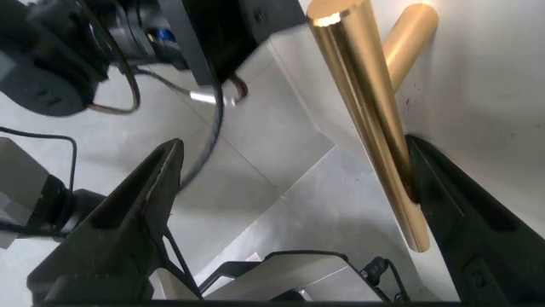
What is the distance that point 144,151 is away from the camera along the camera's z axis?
1.993ft

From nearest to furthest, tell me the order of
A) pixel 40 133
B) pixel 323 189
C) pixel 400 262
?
pixel 40 133 → pixel 400 262 → pixel 323 189

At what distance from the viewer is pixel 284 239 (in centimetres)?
81.2

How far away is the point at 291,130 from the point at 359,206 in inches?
10.86

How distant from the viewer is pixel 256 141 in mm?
726

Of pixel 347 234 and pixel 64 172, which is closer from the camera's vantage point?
pixel 64 172

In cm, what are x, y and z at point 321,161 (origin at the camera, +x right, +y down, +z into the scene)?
(15.8, 2.6, 88.0)

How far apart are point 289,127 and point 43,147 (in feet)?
1.732

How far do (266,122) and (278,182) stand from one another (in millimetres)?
226

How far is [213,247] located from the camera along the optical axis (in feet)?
2.939

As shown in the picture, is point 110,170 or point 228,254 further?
point 228,254

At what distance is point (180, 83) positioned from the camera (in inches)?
21.87

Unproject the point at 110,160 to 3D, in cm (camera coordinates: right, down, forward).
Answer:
(-33.5, 1.6, 58.2)

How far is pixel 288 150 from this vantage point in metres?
0.797

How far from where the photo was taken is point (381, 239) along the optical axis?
0.685 metres

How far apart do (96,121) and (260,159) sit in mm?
394

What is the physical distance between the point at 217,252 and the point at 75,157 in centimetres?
53.2

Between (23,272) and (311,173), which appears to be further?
(311,173)

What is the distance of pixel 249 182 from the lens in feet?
2.628

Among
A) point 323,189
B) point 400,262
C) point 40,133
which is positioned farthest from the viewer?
point 323,189

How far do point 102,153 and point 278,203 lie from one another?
510 millimetres

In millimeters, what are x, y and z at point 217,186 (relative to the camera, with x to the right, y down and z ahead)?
(-144, 89, 755)

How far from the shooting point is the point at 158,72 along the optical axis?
0.523m
